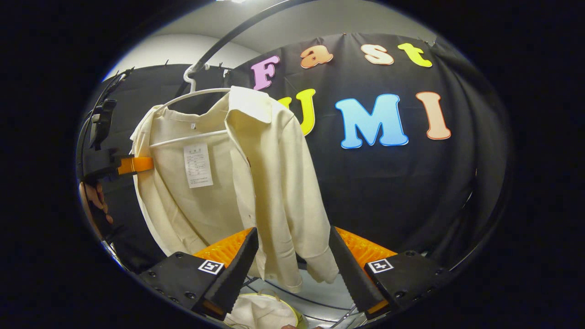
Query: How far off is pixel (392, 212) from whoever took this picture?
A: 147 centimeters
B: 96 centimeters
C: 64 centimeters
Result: C: 64 centimeters
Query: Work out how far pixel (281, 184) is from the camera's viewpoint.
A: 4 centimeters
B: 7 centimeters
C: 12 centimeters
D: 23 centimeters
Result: D: 23 centimeters
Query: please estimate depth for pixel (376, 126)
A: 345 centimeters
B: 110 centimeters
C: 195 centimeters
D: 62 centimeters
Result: D: 62 centimeters
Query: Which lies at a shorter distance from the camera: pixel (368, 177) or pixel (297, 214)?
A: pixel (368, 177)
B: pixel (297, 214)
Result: B: pixel (297, 214)
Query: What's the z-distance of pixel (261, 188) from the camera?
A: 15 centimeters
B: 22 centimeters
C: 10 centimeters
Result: B: 22 centimeters
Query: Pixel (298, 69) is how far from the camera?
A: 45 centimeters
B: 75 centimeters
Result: B: 75 centimeters
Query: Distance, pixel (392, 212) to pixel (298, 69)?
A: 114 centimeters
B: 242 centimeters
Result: A: 114 centimeters
